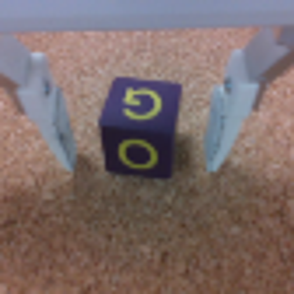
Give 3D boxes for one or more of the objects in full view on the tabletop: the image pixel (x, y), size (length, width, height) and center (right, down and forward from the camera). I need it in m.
1. purple cube: [138, 120], [0.035, 0.034, 0.035], [-0.003, -0.008, 0.186] m

